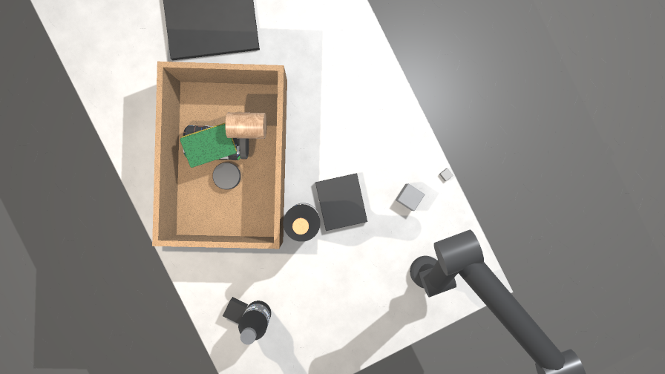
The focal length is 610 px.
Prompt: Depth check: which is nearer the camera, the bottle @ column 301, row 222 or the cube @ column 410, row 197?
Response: bottle

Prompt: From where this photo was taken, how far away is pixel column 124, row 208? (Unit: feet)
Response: 7.0

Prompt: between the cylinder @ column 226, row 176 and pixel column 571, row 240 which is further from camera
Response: pixel column 571, row 240

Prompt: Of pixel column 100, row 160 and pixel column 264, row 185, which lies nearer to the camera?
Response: pixel column 264, row 185

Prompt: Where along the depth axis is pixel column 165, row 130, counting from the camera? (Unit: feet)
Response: 4.2

